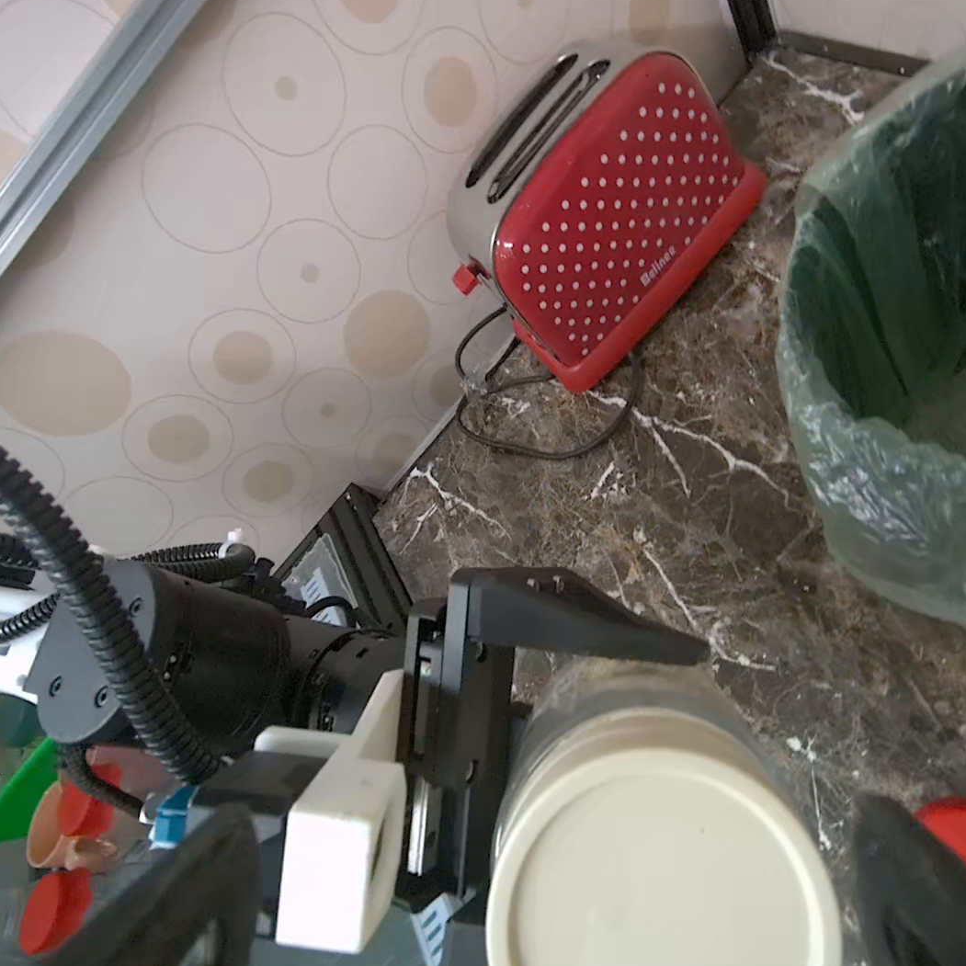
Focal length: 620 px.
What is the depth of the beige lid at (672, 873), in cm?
14.0
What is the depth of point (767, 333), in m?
0.570
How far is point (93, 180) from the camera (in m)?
0.517
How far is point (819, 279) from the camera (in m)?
0.302
